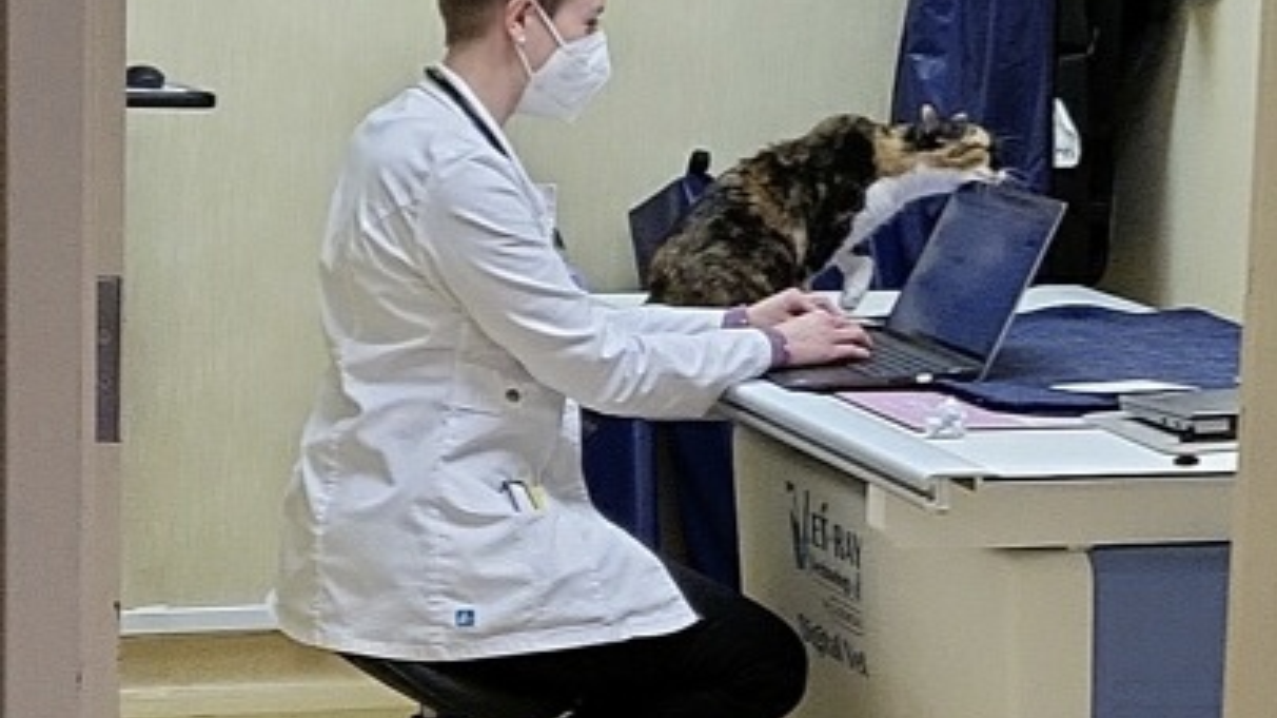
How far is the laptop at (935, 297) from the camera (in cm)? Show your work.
Edge pixels: (1023, 187), (818, 393)
True size ≈ 33.6 cm
Apparent size = √((1023 − 818)² + (393 − 187)²) = 291 px
Focal length ≈ 3110 px
Distance from the camera = focal length × true size ÷ apparent size = 3110 × 33.6 ÷ 291 = 359.1 cm
